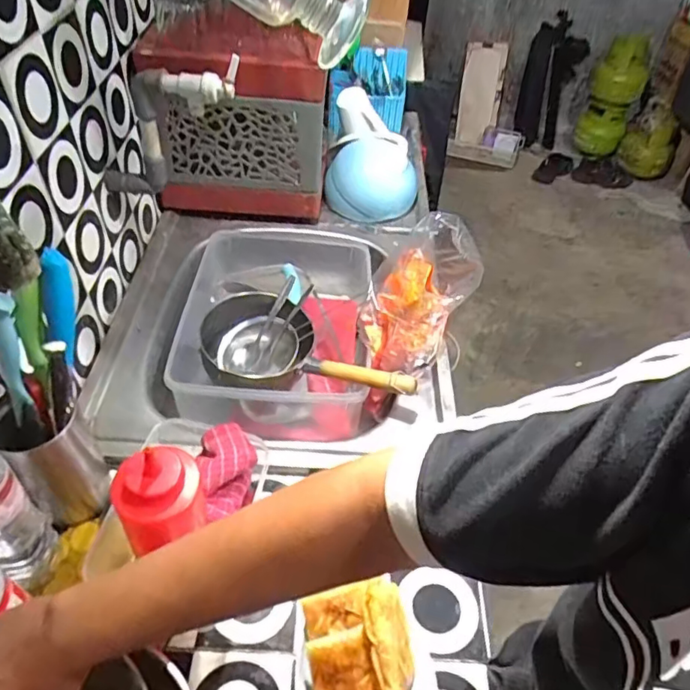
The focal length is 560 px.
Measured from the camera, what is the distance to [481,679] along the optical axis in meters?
0.551

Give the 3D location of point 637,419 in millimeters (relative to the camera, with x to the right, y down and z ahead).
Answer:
(126, 32, 240)

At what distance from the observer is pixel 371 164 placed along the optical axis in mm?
1012

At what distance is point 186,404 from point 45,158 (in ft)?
1.086

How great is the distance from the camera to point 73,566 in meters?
0.586

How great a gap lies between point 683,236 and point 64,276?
268.8 cm

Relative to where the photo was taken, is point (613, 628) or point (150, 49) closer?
point (613, 628)

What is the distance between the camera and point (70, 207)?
0.672 m

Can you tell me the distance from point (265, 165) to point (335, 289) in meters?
0.246

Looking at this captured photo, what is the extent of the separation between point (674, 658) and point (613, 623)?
0.037 m

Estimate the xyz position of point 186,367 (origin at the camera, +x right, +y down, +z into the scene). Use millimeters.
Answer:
(-228, 32, 800)

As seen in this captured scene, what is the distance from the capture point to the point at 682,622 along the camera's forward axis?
0.241 m

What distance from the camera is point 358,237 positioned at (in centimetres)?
101.4

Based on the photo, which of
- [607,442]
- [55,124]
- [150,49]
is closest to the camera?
[607,442]

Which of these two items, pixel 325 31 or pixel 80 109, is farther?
pixel 80 109

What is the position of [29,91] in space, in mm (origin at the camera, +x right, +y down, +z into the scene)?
(-325, -262, 575)

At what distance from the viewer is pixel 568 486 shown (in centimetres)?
25.4

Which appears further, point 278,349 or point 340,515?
point 278,349

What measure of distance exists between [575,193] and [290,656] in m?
2.520

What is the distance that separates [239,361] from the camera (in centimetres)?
79.0

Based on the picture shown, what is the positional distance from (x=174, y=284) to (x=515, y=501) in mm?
743

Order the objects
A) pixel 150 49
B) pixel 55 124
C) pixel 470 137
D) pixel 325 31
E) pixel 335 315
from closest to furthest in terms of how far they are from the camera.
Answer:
pixel 325 31, pixel 55 124, pixel 150 49, pixel 335 315, pixel 470 137

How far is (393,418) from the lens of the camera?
0.748 meters
